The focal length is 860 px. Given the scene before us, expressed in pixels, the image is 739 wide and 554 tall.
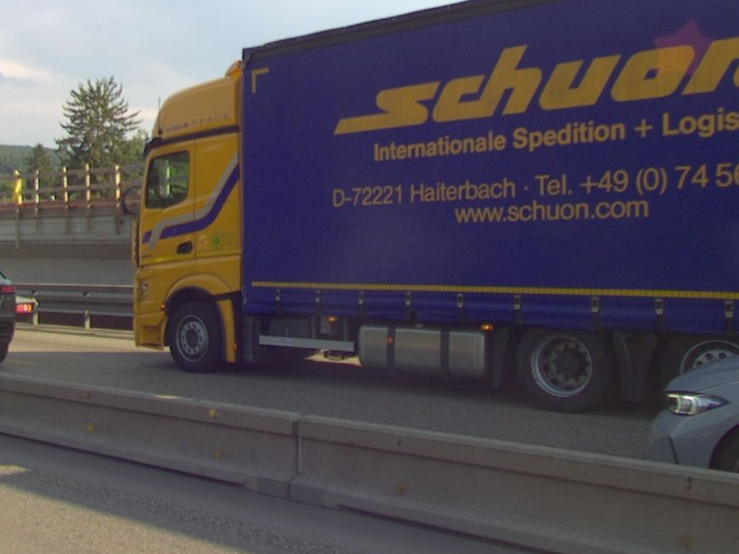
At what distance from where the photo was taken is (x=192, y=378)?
10.8 meters

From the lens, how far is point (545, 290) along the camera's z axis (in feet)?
27.7

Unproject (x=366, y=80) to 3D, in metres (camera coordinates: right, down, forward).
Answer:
(-0.06, -2.10, 9.48)

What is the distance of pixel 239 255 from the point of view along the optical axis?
10.6 meters

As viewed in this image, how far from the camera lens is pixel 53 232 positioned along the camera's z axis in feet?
86.2

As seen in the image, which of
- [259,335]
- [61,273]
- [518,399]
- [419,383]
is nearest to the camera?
[518,399]

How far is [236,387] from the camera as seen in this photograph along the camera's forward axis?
1032cm

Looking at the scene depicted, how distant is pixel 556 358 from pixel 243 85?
497 cm

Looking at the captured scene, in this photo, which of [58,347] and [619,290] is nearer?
[619,290]

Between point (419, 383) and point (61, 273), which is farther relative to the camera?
point (61, 273)

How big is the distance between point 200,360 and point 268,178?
101 inches

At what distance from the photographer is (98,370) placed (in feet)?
38.0

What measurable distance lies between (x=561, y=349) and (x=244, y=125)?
470 cm

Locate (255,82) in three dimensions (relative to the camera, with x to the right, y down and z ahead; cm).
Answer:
(-140, -232, 1040)

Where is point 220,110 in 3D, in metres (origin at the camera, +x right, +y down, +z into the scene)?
(-1.91, -2.06, 10.76)

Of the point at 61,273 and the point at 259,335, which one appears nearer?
the point at 259,335

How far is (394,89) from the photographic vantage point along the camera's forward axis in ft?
30.5

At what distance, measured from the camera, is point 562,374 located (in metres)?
8.65

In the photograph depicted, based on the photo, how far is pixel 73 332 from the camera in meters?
18.1

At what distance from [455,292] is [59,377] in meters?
5.51

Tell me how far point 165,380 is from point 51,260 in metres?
19.2

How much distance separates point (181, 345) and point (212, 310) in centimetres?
70

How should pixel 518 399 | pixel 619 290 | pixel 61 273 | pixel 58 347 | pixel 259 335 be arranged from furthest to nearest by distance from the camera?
pixel 61 273 > pixel 58 347 > pixel 259 335 > pixel 518 399 > pixel 619 290
